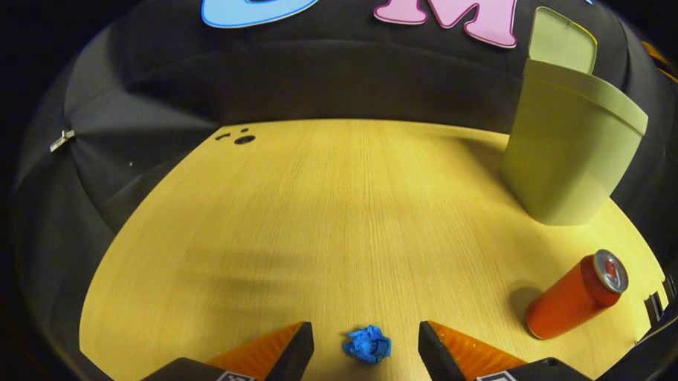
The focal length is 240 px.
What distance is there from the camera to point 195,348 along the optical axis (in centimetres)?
13.9

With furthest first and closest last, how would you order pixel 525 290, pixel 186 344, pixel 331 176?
pixel 331 176
pixel 525 290
pixel 186 344

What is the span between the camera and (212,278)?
210 mm

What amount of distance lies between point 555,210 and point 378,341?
12.22 inches

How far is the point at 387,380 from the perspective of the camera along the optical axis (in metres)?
0.122

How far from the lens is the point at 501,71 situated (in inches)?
17.22

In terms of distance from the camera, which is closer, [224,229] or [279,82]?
[224,229]

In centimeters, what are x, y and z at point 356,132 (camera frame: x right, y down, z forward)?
(3.7, -14.9, 52.1)

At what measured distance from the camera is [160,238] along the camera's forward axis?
0.259 meters

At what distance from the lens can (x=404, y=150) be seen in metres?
0.446

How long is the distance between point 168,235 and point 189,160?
10.17 inches

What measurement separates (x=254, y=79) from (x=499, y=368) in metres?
0.645

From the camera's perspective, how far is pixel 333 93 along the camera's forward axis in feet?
1.751

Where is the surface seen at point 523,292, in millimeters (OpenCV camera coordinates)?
(194, 117, 172)

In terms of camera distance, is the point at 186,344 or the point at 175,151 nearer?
the point at 186,344

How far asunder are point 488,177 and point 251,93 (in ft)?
1.850

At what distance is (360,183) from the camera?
34.7 centimetres

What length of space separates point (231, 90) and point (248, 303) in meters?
0.549

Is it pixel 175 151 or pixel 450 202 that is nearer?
pixel 450 202

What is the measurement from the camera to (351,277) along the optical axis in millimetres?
211

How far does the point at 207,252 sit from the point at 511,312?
0.340 meters

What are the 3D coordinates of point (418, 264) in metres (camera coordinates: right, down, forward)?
(0.080, 0.085, 0.220)

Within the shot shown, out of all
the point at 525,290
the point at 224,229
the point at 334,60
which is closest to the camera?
the point at 525,290
